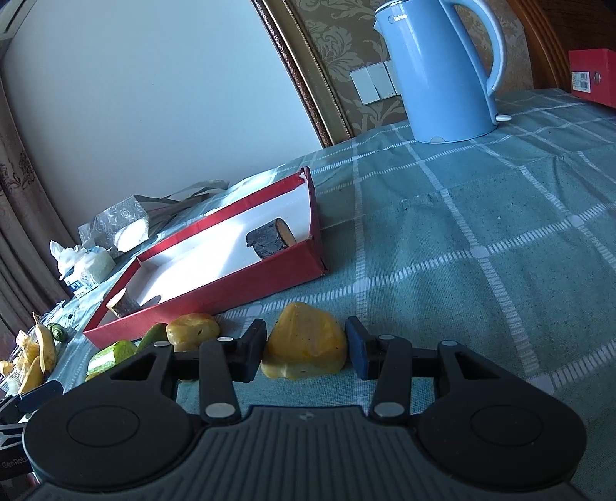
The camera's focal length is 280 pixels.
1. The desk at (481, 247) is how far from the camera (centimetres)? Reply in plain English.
The distance between the lens and the desk at (481, 247) is 17.5 cm.
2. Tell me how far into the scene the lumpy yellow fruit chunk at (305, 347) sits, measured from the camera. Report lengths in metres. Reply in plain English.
Looking through the camera, the lumpy yellow fruit chunk at (305, 347) is about 0.119 m away.
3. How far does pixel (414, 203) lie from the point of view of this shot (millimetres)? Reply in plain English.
The distance between the lens and pixel (414, 203) is 258 mm.
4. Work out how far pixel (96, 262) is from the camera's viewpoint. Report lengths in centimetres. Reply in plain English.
Pixel (96, 262) has a depth from the camera of 57.2 cm.
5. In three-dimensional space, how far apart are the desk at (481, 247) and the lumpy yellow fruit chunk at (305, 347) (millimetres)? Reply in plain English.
Taking depth into account, the desk at (481, 247) and the lumpy yellow fruit chunk at (305, 347) are 143 mm apart.
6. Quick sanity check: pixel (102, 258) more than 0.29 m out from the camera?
Yep.
